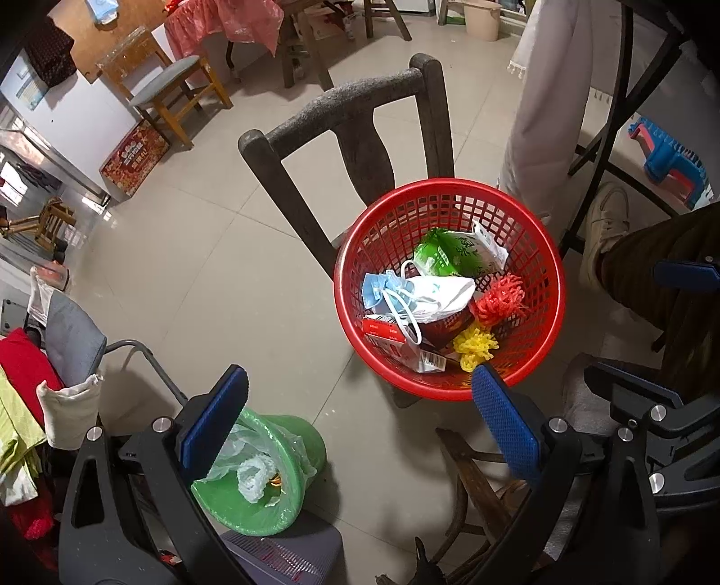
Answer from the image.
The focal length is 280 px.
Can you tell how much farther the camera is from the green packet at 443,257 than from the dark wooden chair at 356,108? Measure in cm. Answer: 6.3 centimeters
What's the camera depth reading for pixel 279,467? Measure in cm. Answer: 36.1 centimeters
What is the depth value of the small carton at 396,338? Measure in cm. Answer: 22.1 centimeters
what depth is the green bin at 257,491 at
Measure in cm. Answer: 37.1 centimeters
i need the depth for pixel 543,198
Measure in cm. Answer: 33.3 centimeters
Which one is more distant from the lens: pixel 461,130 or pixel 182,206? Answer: Pixel 182,206
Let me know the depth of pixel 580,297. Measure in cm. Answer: 58.3 centimeters
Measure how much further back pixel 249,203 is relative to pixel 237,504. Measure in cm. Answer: 51.4 centimeters
